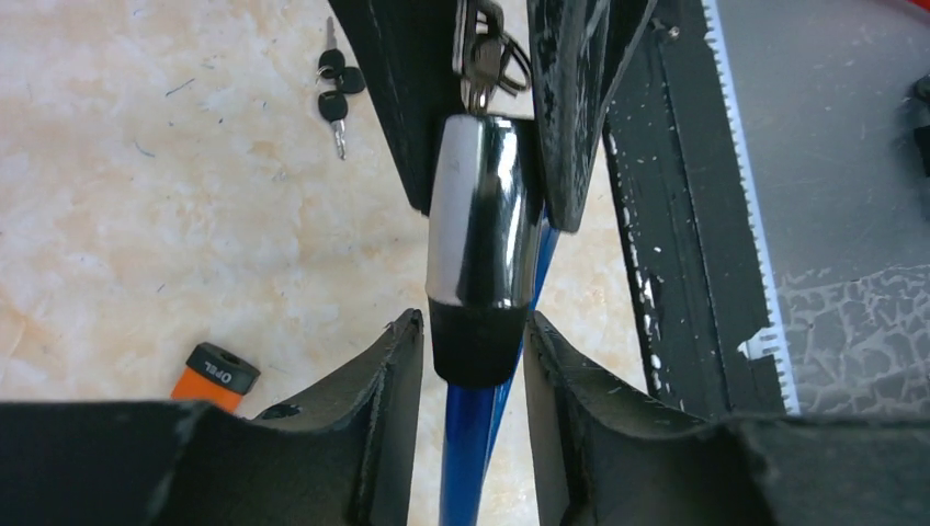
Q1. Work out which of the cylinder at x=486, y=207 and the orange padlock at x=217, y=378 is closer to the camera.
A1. The cylinder, I think.

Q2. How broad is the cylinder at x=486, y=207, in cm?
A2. 2.3 centimeters wide.

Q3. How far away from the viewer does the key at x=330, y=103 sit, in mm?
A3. Close to 369 millimeters.

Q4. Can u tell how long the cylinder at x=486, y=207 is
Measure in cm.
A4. close to 5.7 centimeters

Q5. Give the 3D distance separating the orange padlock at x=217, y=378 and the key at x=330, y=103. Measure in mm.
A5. About 218 millimeters.

